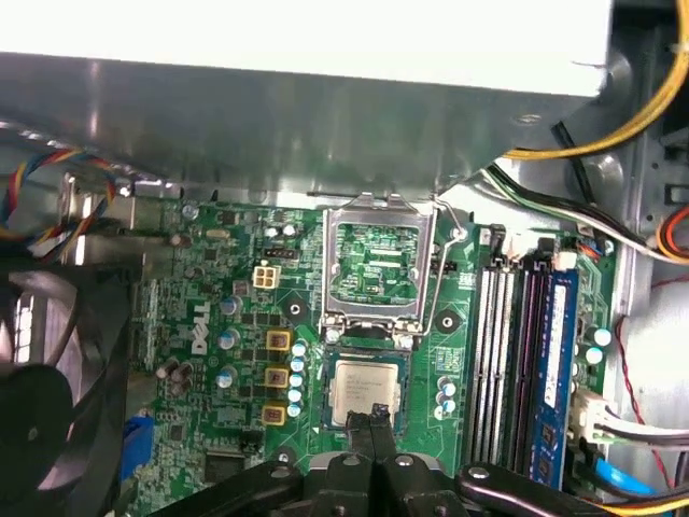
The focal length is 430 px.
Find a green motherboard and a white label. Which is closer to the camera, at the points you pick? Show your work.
Green motherboard: pixel (262, 390), depth ≈ 21.1 cm
White label: pixel (561, 291), depth ≈ 18.7 cm
Comparison: 18.7 < 21.1
Answer: white label
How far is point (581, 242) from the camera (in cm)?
19.7
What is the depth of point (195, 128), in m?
0.109
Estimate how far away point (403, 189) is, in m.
0.180
